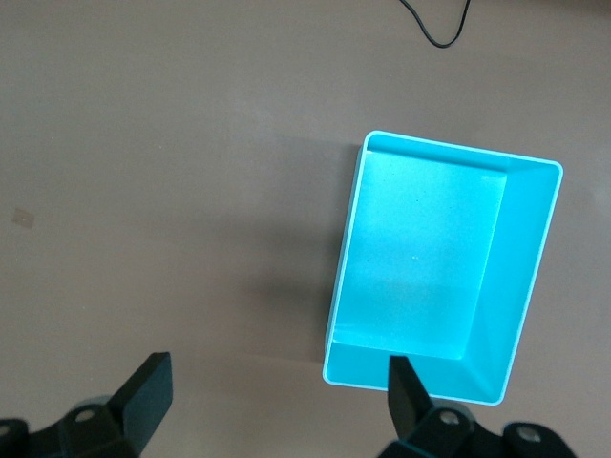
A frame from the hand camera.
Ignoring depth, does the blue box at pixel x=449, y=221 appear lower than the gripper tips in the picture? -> Nope
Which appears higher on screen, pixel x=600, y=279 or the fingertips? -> Pixel x=600, y=279
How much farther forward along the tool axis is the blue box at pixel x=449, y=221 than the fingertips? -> 38.0 cm
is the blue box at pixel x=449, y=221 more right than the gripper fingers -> Yep
